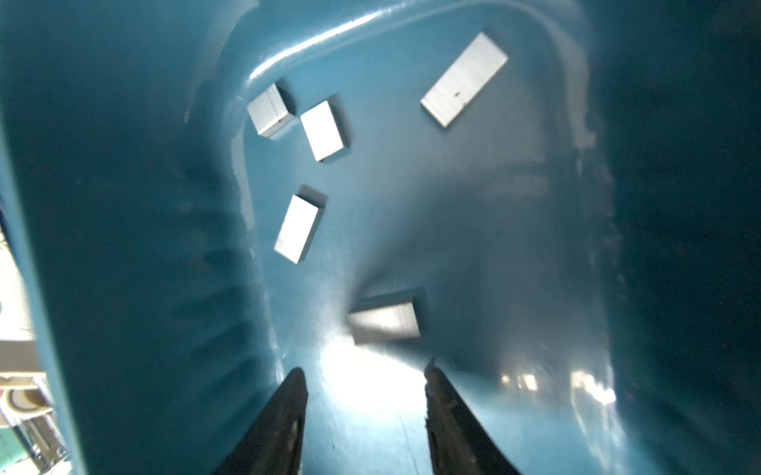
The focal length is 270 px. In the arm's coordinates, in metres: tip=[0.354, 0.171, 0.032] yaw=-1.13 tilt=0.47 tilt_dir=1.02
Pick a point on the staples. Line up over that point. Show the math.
Staples: at (383, 323)
Spot straight below the gripper: (374, 359)
Gap right in the image ~ 0.004 m
Gap up in the image ~ 0.016 m
Image right, in the arm's axes = (cos(yaw), sin(yaw)) = (cos(-1.13), sin(-1.13)) = (0.427, -0.904)
Image up, in the arm's axes = (-sin(yaw), cos(yaw)) = (0.904, 0.427)
Move = gap right * image right + gap up * image up = 0.004 * (0.427, -0.904) + 0.016 * (0.904, 0.427) = (0.016, 0.003) m
Goal = tip + move = (0.354, 0.171) + (0.016, 0.003) = (0.370, 0.174) m
Length of the move = sqrt(0.016**2 + 0.003**2) = 0.016 m
Already lined up (within 0.02 m)? 0.016 < 0.02, so yes
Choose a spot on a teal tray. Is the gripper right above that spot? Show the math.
Teal tray: at (123, 206)
Spot straight below the gripper: (374, 359)
Gap right in the image ~ -0.072 m
Gap up in the image ~ 0.058 m
Image right, in the arm's axes = (cos(yaw), sin(yaw)) = (cos(-1.13), sin(-1.13)) = (0.427, -0.904)
Image up, in the arm's axes = (-sin(yaw), cos(yaw)) = (0.904, 0.427)
Move = gap right * image right + gap up * image up = -0.072 * (0.427, -0.904) + 0.058 * (0.904, 0.427) = (0.022, 0.090) m
Goal = tip + move = (0.354, 0.171) + (0.022, 0.090) = (0.376, 0.261) m
Length of the move = sqrt(0.022**2 + 0.090**2) = 0.093 m
Lined up (within 0.02 m)? 0.093 >= 0.02, so no
